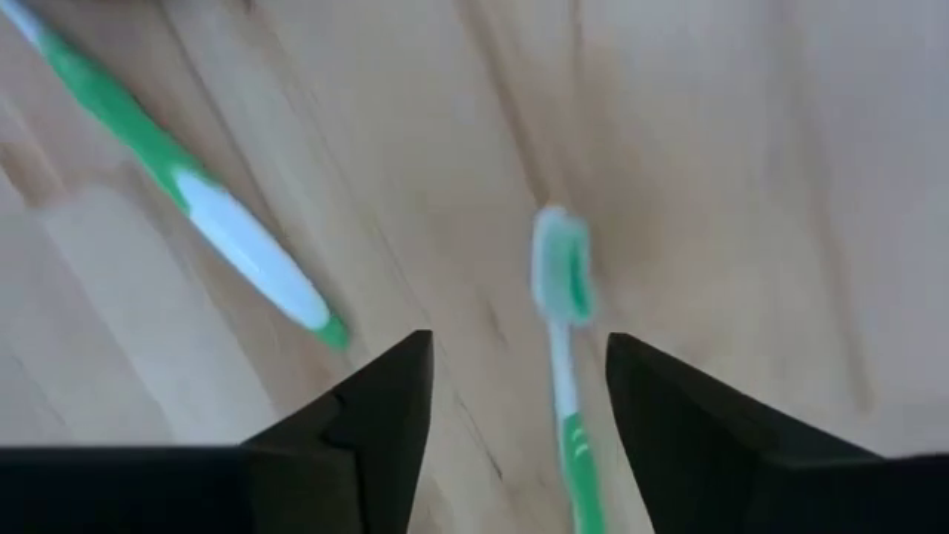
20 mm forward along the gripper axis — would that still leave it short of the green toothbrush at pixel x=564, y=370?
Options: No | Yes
Yes
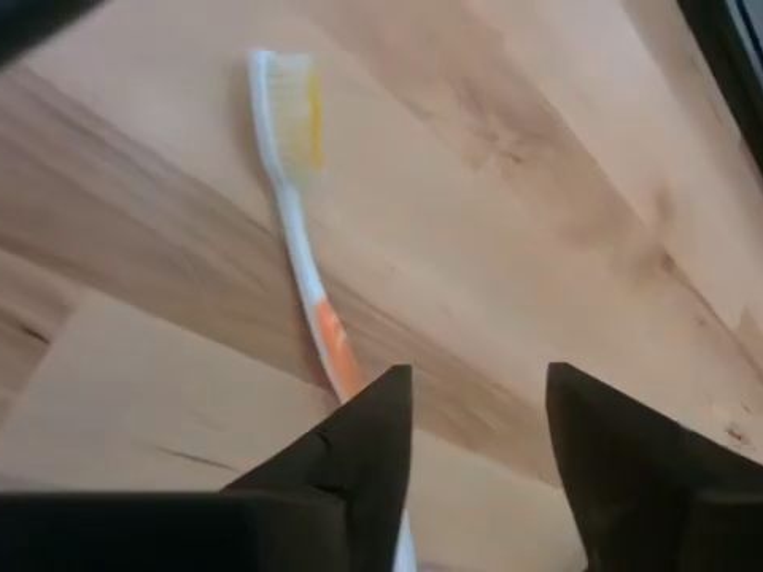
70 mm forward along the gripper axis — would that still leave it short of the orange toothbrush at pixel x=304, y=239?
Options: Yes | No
No
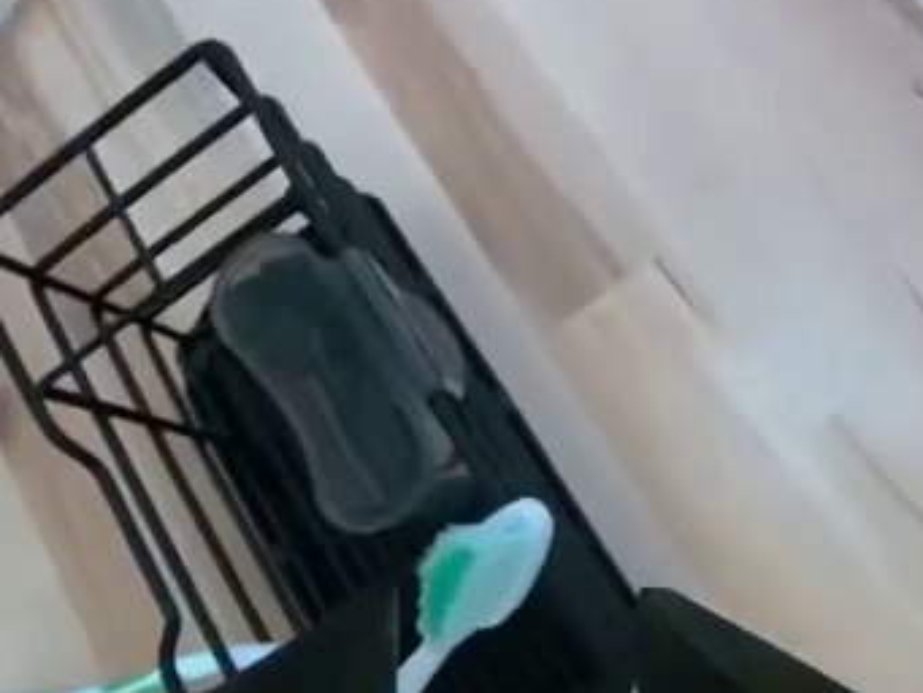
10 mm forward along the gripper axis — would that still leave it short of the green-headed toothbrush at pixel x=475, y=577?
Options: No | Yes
Yes
